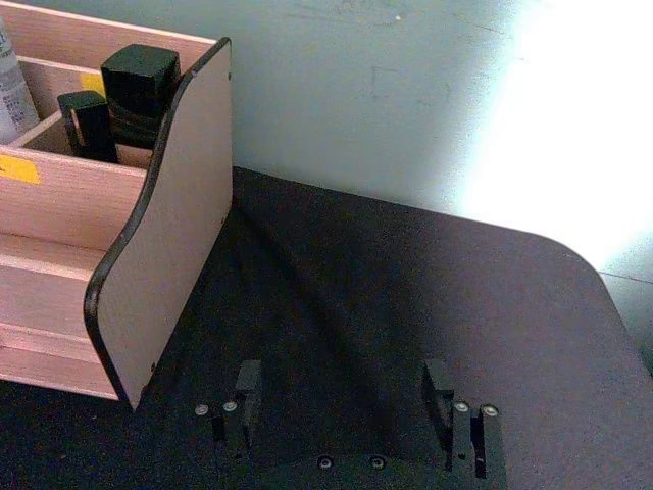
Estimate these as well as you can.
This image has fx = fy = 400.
Query: Depth of the spot at pixel (x=567, y=123) from the viewer?
Result: The spot at pixel (x=567, y=123) lies at roughly 32.8 centimeters from the camera.
Query: From the camera, how far is the tall black-capped bottle @ (x=138, y=86)?
Result: Along the camera's viewing axis, the tall black-capped bottle @ (x=138, y=86) is 18.9 centimeters out.
Query: Is it the spot at pixel (x=252, y=160) or the spot at pixel (x=235, y=280) that's farther from the camera?
Result: Comparing the spot at pixel (x=252, y=160) with the spot at pixel (x=235, y=280), the object at greater depth is the spot at pixel (x=252, y=160).
Query: Give me the depth of the spot at pixel (x=421, y=292).
Result: The spot at pixel (x=421, y=292) is at a depth of 30.2 centimeters.
Query: How far into the scene is the spot at pixel (x=485, y=75), counting from the camera?
Result: The image puts the spot at pixel (x=485, y=75) at a depth of 31.4 centimeters.
Query: The spot at pixel (x=235, y=280) is how far from the tall black-capped bottle @ (x=138, y=86)?
Result: The straight-line distance between the tall black-capped bottle @ (x=138, y=86) and the spot at pixel (x=235, y=280) is 14.4 centimeters.
Query: Given the spot at pixel (x=205, y=47) and the spot at pixel (x=639, y=309), return the one closer to the camera.
Result: Of the spot at pixel (x=205, y=47) and the spot at pixel (x=639, y=309), the one in front from the camera's view is the spot at pixel (x=205, y=47).
Query: Could you work out the distance between the spot at pixel (x=485, y=75) and the spot at pixel (x=252, y=160)?
Result: The real-world distance between the spot at pixel (x=485, y=75) and the spot at pixel (x=252, y=160) is approximately 22.2 centimeters.
